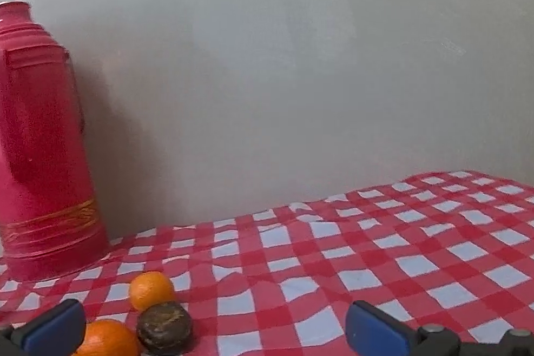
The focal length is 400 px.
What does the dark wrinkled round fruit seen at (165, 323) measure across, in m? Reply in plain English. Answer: To grasp the dark wrinkled round fruit seen at (165, 323), the gripper must open about 0.039 metres.
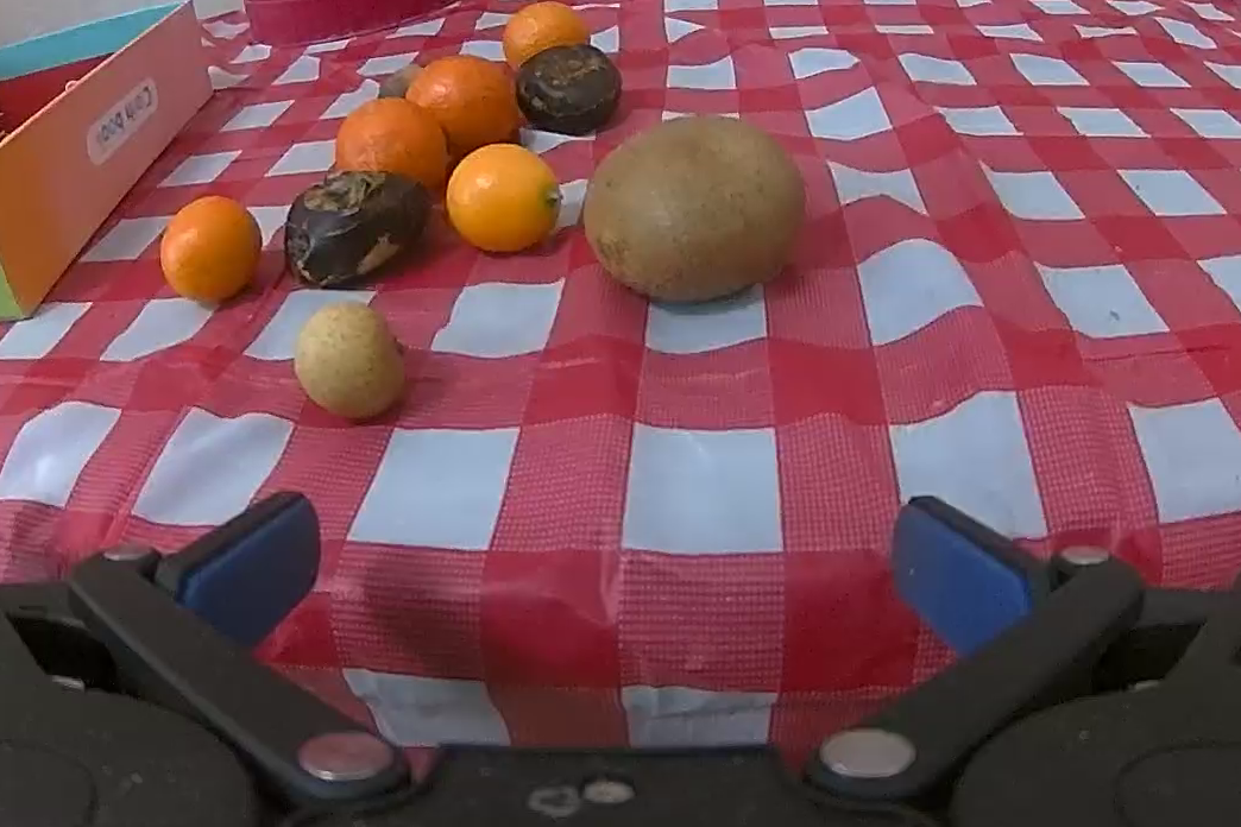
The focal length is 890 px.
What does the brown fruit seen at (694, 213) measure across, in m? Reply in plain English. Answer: To grasp the brown fruit seen at (694, 213), the gripper must open about 0.056 metres.
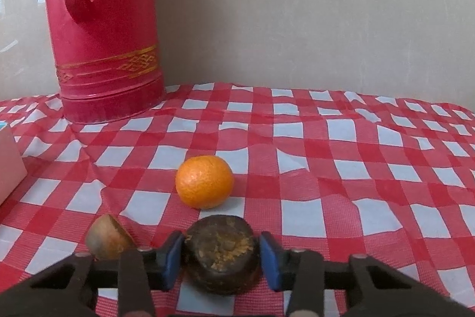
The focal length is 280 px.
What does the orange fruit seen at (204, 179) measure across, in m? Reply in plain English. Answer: To grasp the orange fruit seen at (204, 179), the gripper must open about 0.038 metres.
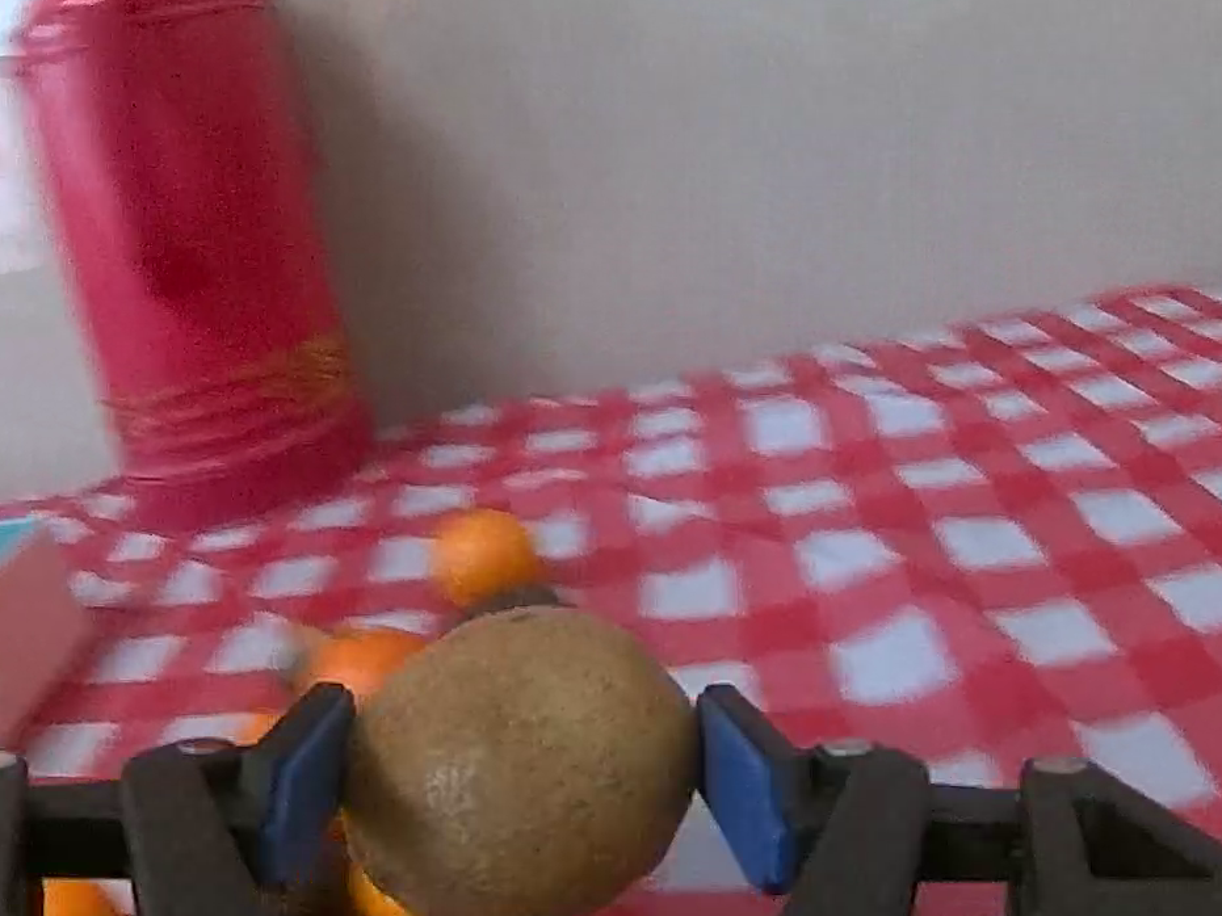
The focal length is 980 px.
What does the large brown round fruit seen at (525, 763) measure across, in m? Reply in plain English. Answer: To grasp the large brown round fruit seen at (525, 763), the gripper must open about 0.046 metres.
